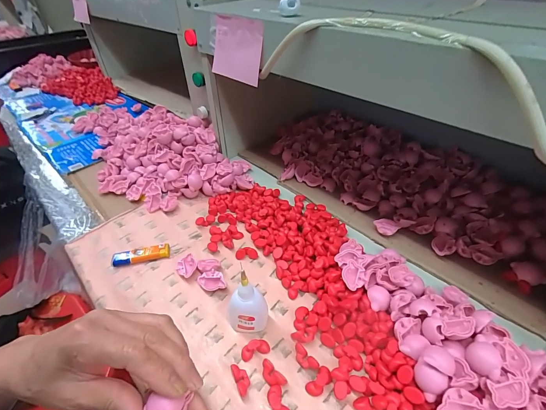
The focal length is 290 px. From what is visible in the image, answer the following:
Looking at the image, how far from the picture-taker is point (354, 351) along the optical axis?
309 mm

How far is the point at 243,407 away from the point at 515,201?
49.0cm

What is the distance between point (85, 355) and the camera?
8.06 inches

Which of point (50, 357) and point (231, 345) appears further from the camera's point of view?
point (231, 345)

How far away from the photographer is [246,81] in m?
0.409

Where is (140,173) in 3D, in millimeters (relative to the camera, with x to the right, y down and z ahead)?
(-259, -62, 572)

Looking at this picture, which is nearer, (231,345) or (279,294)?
(231,345)

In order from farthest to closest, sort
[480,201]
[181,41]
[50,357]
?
[181,41] > [480,201] > [50,357]

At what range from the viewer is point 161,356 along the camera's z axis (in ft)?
0.721

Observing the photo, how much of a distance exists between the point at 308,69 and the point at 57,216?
1.637ft

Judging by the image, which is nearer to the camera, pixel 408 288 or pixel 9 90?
pixel 408 288

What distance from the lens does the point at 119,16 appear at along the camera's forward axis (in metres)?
0.809

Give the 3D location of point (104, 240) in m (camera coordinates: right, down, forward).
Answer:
(-0.268, 0.057, 0.462)

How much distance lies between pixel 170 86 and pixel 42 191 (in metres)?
0.603

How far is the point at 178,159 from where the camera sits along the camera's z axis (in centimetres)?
55.4

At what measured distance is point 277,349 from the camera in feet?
1.065

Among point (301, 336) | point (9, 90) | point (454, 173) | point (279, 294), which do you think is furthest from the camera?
point (9, 90)

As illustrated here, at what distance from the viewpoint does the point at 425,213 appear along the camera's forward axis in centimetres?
45.8

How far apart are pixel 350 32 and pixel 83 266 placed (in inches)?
18.34

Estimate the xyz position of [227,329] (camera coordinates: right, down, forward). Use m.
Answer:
(-0.054, 0.148, 0.345)

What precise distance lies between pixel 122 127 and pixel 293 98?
1.417 feet

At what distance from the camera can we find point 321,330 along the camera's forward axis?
32.9 centimetres

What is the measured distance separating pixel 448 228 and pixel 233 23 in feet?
1.359
